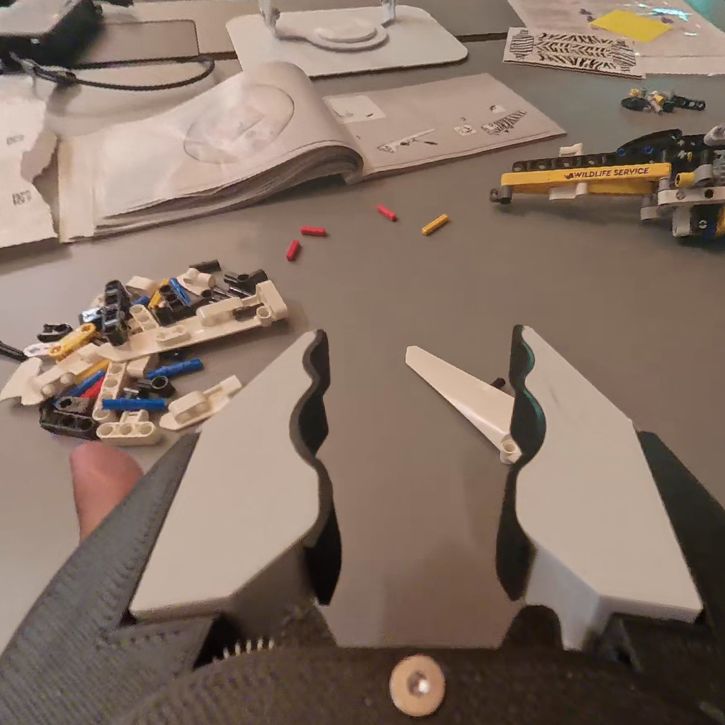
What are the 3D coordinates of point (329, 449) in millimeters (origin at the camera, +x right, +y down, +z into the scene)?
(-13, 40, 209)

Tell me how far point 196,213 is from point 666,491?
1.030ft

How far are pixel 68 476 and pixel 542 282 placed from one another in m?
0.256

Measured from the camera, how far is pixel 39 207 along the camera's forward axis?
0.314 m

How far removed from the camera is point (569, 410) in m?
0.091

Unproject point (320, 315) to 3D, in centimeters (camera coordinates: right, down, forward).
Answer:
(-2.1, -2.5, 26.0)

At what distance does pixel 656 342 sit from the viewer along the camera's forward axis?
0.233m

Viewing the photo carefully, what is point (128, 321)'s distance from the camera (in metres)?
0.253

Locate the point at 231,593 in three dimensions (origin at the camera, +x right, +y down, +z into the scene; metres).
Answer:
(-0.017, 0.032, 0.065)

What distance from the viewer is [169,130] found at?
14.68 inches

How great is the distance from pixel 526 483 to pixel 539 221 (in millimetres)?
271

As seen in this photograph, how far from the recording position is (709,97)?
40.8 cm

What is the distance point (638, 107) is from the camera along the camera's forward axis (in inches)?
15.51

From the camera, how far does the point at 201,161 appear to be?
1.104ft

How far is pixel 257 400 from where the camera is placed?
104 mm
